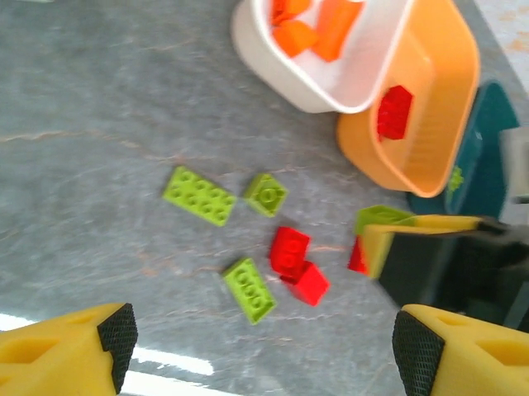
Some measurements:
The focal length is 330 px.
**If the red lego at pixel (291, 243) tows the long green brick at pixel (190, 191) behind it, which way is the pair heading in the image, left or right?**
right

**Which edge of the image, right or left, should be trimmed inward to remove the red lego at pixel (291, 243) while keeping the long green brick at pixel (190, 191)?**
right

